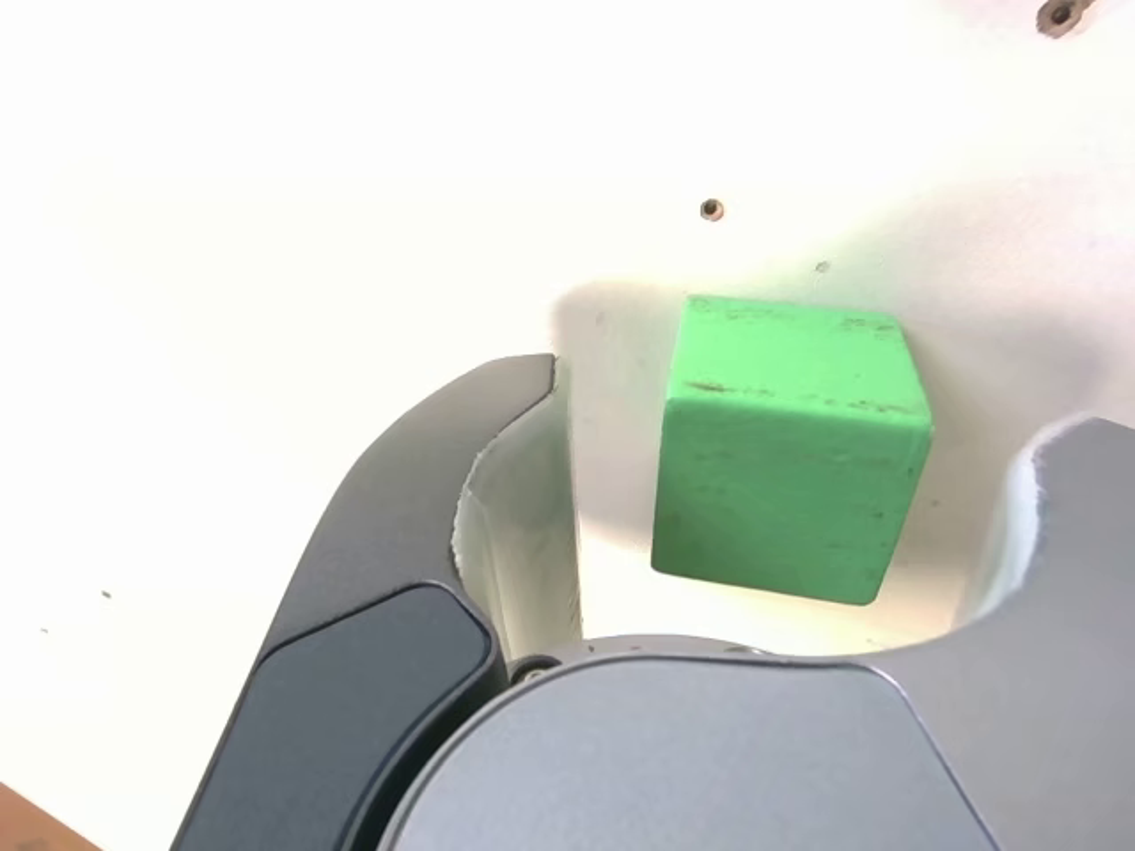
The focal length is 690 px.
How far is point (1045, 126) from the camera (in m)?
0.106
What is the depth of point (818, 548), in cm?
10.6
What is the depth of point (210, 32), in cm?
13.3
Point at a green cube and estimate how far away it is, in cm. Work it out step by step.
Pixel: (798, 426)
Opposite edges: (664, 429), (920, 466)
Size in pixels = √((920 − 664)² + (466 − 429)²) = 259 px
Physical size ≈ 3.6 cm
Distance from the camera = focal length × physical size ÷ size in pixels = 690 × 3.6 ÷ 259 = 9.6 cm
